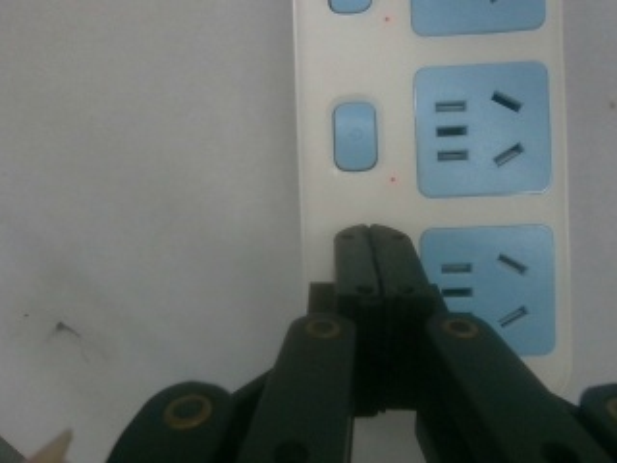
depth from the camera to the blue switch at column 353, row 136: 109 mm.
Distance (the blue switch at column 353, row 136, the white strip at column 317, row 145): 10 mm.
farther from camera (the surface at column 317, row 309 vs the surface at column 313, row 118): The surface at column 313, row 118.
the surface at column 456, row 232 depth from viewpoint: 106 mm.
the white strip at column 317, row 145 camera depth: 111 mm.
